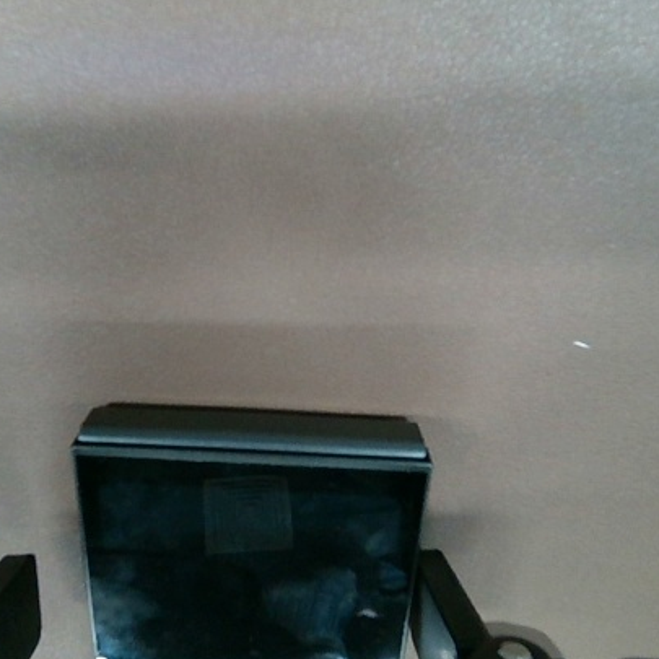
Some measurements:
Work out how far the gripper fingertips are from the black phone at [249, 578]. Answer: ~2.9 cm
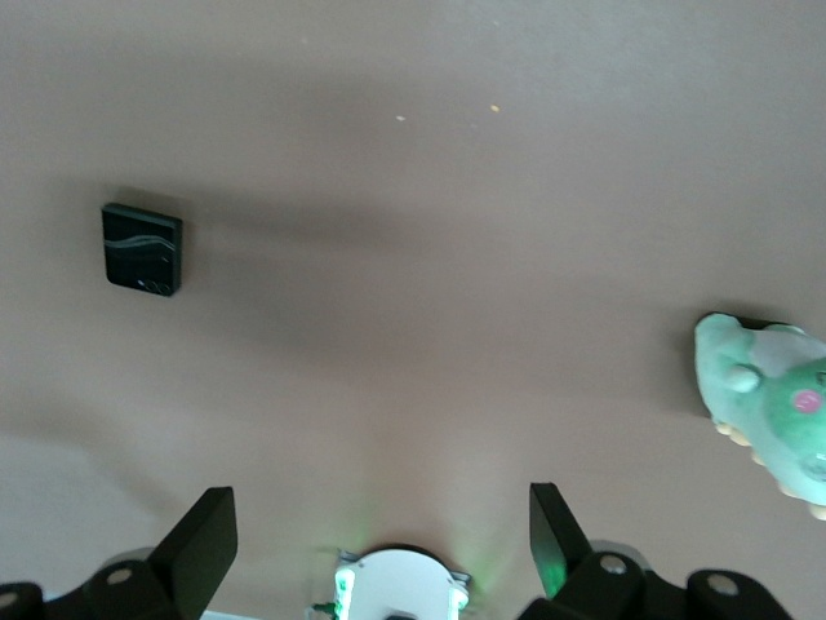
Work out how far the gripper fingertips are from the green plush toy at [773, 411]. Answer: ~37.1 cm
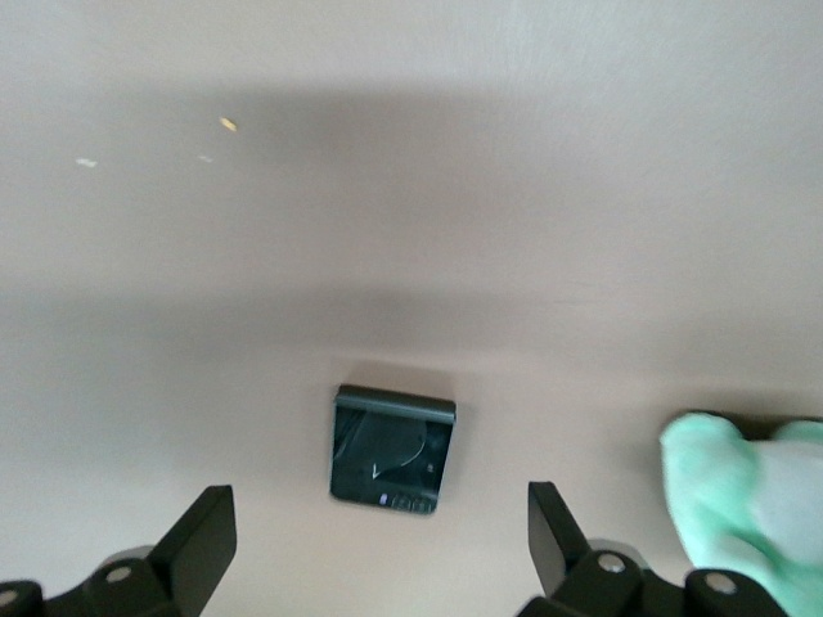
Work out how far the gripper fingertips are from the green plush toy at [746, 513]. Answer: ~17.6 cm
